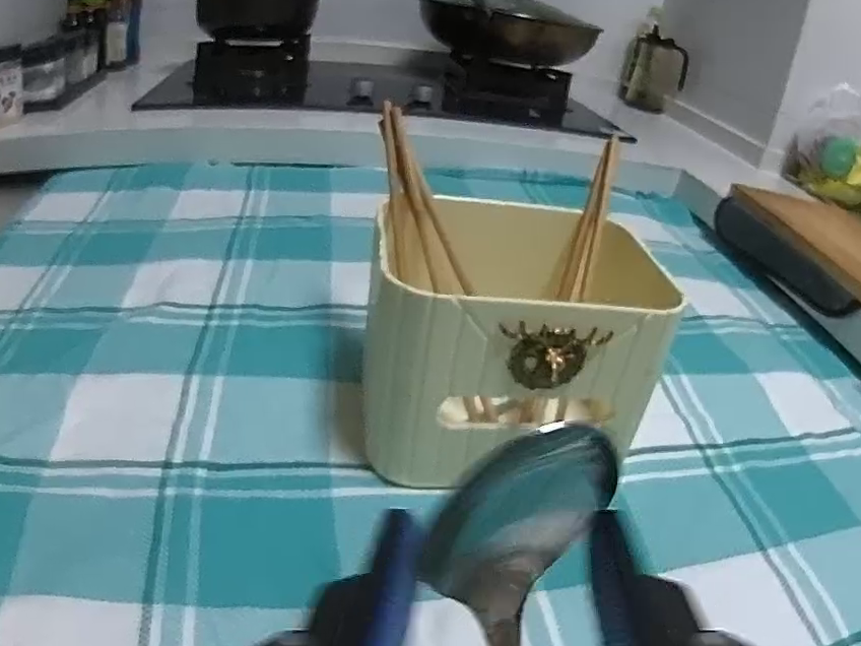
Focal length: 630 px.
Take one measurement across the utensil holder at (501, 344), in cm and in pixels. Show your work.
Real span ≈ 15.4 cm
Edge pixels: (367, 337), (664, 360)
Span in pixels = √((664 - 367)² + (360 - 337)²) = 298 px
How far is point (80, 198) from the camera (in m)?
0.568
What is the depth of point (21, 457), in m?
0.288
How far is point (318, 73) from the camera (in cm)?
96.2
